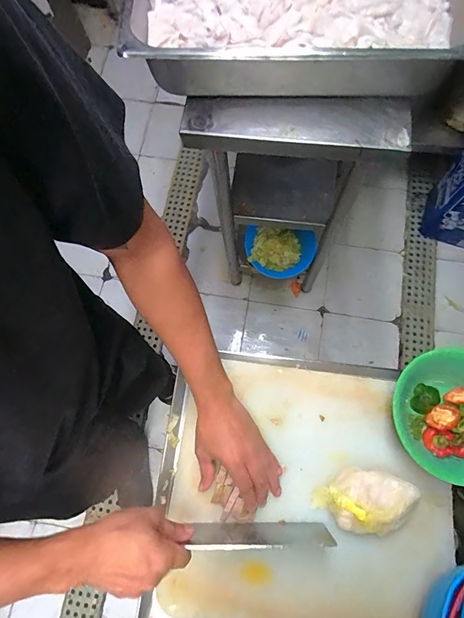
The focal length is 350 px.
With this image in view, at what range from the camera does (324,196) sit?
0.900 meters

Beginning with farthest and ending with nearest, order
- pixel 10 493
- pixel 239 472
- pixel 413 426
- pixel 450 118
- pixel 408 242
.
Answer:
pixel 408 242 > pixel 450 118 > pixel 413 426 > pixel 239 472 > pixel 10 493

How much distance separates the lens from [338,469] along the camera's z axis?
0.482m

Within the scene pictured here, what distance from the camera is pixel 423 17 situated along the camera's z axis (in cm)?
55.3

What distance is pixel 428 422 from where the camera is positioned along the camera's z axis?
0.485 m

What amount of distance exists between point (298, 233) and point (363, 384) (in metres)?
0.650

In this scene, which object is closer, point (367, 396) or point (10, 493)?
point (10, 493)

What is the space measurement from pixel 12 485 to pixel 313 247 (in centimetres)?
93.5

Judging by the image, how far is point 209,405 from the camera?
0.455 m

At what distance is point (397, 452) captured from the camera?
0.478 metres

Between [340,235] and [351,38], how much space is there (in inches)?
37.67

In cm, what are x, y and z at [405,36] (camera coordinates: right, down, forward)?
(28.2, -44.3, 55.1)

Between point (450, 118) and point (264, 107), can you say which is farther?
point (450, 118)

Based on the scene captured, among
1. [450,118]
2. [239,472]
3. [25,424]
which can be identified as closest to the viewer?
[25,424]

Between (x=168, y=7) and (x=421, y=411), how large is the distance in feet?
2.437

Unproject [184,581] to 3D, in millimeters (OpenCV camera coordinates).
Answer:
(-60, 353, 453)

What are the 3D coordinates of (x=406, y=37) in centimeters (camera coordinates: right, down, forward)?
(28.5, -44.1, 55.2)

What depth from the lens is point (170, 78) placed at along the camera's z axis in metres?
0.550

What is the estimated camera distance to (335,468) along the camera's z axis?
19.00 inches

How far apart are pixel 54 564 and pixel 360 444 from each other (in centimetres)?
38.6

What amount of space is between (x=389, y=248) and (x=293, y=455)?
44.51 inches

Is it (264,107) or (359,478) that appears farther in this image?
(264,107)

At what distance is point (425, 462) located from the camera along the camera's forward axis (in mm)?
446
